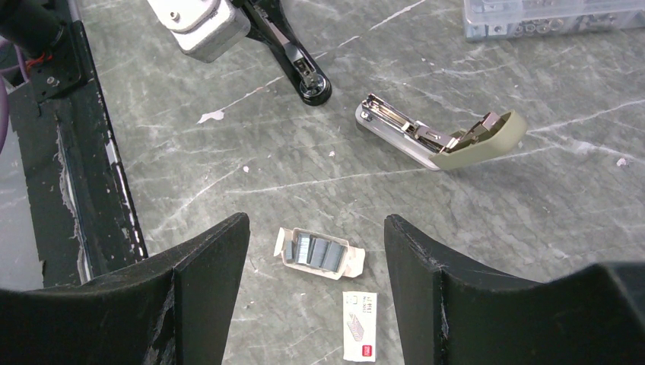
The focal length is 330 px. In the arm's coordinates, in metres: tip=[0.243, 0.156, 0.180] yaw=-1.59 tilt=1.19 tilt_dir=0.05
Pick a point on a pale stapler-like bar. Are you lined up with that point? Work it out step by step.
Pale stapler-like bar: at (444, 151)
Spot straight below the gripper: (353, 256)
Error right in the picture ≈ 0.083 m
Error up in the picture ≈ 0.083 m
Picture right, in the arm's axes = (cos(yaw), sin(yaw)) = (cos(-1.59), sin(-1.59)) = (-0.019, -1.000)
Picture up, in the arm's axes = (-sin(yaw), cos(yaw)) = (1.000, -0.019)
Move = error right × picture right + error up × picture up = 0.083 × (-0.019, -1.000) + 0.083 × (1.000, -0.019) = (0.081, -0.085) m
Goal = tip + move = (0.243, 0.156) + (0.081, -0.085) = (0.324, 0.071) m
Length of the move = √(0.081² + (-0.085)²) = 0.117 m
Lined up (within 0.02 m)? 0.117 ≥ 0.02, so no
